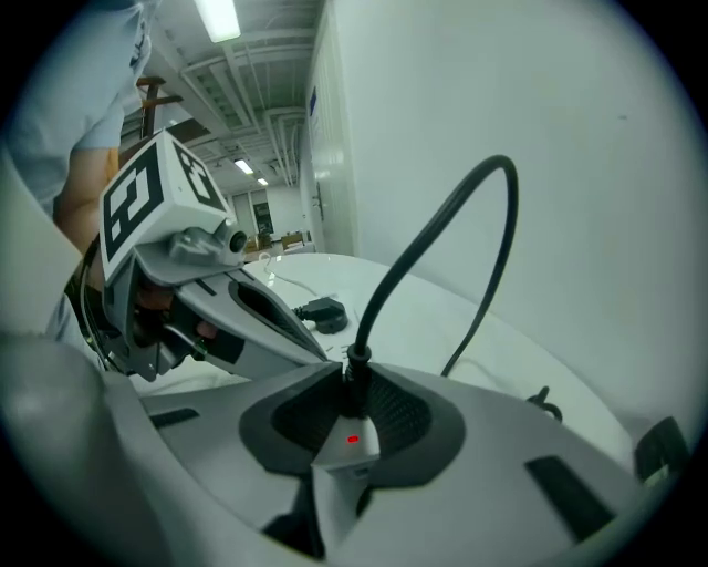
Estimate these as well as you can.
1. Of the two, the plug seen at (356,375) and the point at (402,356), which one is farther back?
The point at (402,356), it's more distant.
2. need distance the point at (232,222) to the point at (414,360)
Use mm. No need to be exact.
It comes to 207 millimetres.
3. Find the depth of the point at (232,222). Use mm. No need to be exact.
96 millimetres, roughly.
4. Is it the point at (321,389) or the point at (414,360) that's closer to the camera?
Going with the point at (321,389).
5. In this picture, how far from the camera is the point at (315,398) in mm? No need to be exact.
About 76 millimetres from the camera.
6. Would you say the point at (204,310) sits under 100 millimetres away from the camera? (yes/no)
Yes.
